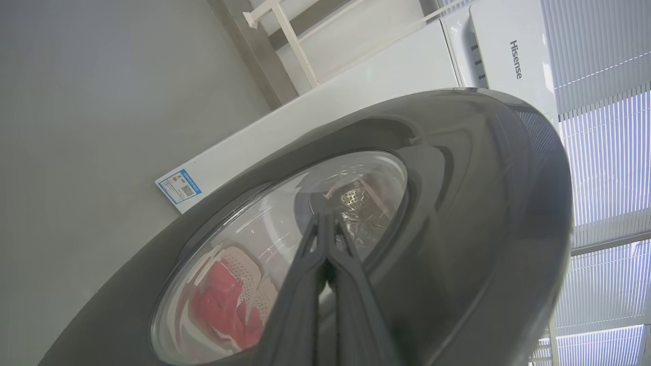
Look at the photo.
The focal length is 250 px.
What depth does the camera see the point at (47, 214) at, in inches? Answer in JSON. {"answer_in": 17.6}
